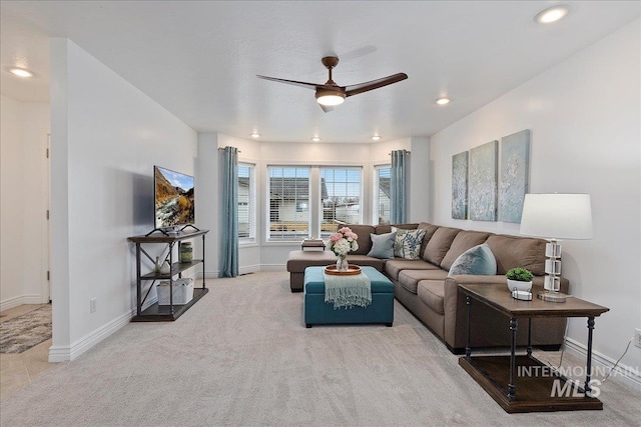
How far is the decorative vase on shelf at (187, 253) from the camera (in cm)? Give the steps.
Edge pixels: (186, 241), (186, 262)
True size ≈ 29.4 cm
Size in pixels = 262 − 241 = 21 px
Focal length ≈ 340 px
Depth = focal length × true size / size in pixels = 340 × 29.4 / 21 = 476.0 cm
